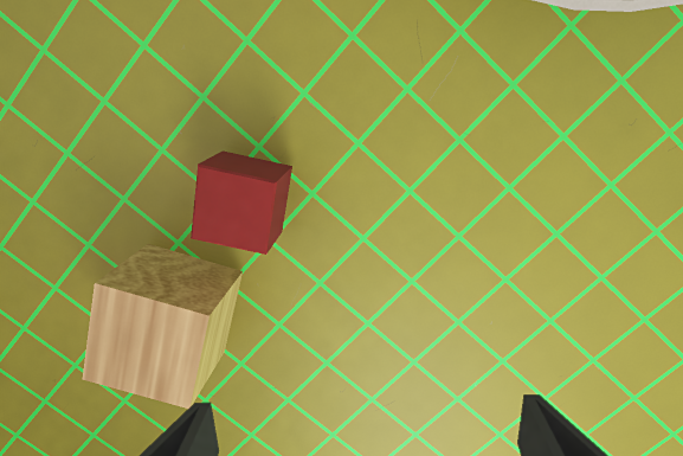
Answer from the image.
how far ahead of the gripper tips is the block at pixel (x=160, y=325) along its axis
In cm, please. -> 9.4cm.
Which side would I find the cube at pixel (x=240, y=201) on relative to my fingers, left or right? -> Left.
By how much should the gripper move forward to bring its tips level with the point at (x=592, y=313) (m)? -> 0.124m.
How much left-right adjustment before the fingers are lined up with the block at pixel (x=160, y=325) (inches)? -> 3.3in left.
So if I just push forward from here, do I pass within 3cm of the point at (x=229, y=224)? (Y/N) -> N.
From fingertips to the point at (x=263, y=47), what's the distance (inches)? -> 6.5in.
